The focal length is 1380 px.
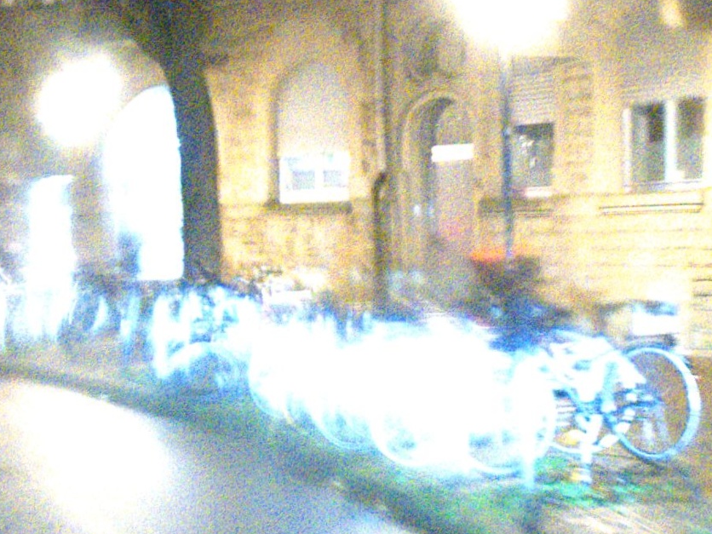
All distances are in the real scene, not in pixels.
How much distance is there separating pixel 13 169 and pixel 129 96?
3850 mm

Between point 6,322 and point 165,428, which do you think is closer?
point 165,428

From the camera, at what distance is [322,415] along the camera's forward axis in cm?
974

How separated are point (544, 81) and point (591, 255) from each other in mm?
2276

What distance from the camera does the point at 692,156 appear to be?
1507 cm

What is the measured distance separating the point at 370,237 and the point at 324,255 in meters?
1.07

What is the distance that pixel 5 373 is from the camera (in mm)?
15959

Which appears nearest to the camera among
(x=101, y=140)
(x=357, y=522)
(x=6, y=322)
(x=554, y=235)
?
(x=357, y=522)

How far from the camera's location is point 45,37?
25110 millimetres

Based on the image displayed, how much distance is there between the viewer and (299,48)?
800 inches

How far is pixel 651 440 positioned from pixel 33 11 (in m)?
18.9

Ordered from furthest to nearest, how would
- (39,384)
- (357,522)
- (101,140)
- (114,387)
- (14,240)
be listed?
(14,240) → (101,140) → (39,384) → (114,387) → (357,522)

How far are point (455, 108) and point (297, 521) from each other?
10.9 m

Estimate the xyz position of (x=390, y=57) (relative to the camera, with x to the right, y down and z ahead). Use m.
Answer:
(0.47, -2.71, 18.64)

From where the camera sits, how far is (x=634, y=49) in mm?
15438

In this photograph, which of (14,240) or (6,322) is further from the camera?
(14,240)

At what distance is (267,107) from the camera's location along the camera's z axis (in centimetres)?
2101

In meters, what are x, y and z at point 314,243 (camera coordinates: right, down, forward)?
(-0.61, -0.34, 20.11)

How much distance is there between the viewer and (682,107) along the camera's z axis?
1530 cm

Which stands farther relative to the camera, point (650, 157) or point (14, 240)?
point (14, 240)

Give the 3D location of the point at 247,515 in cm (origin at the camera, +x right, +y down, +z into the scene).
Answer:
(-63, 136, 792)

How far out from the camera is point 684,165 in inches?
591

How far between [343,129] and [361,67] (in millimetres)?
1063
